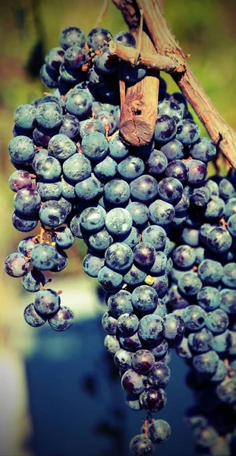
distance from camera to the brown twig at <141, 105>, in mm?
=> That's 319 mm.
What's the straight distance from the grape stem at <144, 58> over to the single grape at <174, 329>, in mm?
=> I'd say 137 mm.
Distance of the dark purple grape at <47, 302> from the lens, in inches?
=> Roughly 13.2 in.
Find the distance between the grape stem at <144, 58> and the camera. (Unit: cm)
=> It's 32.0 cm away.
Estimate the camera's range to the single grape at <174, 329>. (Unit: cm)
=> Depth: 34.1 cm.
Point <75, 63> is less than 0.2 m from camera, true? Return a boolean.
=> false
